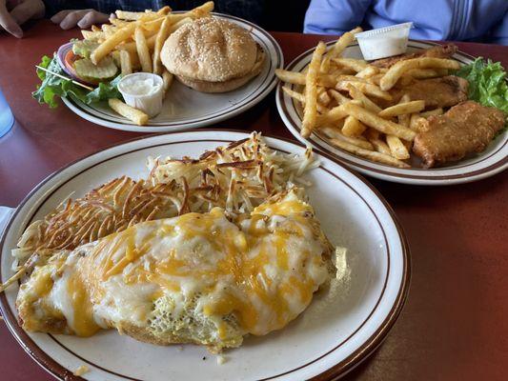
distance the point at (385, 18) and the shredded potato seen at (166, 195)
=> 18.7 in.
what depth is the pile of french fries seen at (361, 102) at
=> 25.3 in.
Depth estimate for the omelette seen at (185, 276), please.
=> 18.2 in.
Range to the white plate seen at (196, 101)?
=> 28.6 in.
